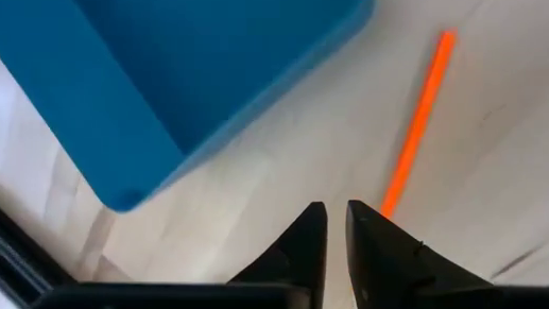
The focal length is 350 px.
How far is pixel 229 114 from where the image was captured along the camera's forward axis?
0.769 ft

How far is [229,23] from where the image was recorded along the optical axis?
218 mm

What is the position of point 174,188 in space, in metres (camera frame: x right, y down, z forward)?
(-0.078, 0.027, 0.275)

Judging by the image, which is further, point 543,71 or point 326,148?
point 326,148

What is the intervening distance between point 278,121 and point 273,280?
16.5 cm

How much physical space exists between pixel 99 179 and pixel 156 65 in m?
0.094

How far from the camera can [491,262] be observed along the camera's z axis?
18.1 cm

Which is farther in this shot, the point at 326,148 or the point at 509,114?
the point at 326,148

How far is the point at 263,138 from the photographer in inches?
8.95

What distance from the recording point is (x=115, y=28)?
0.851 feet

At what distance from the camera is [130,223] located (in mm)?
308

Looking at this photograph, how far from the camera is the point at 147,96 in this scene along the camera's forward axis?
0.857ft

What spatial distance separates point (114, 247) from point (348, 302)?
223mm

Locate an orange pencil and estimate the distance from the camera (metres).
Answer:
(416, 123), 0.181 metres

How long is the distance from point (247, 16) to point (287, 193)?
11.4 centimetres

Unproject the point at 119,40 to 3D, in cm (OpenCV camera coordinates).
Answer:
(-11.3, -8.3, 26.0)

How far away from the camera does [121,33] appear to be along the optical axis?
25.8 centimetres
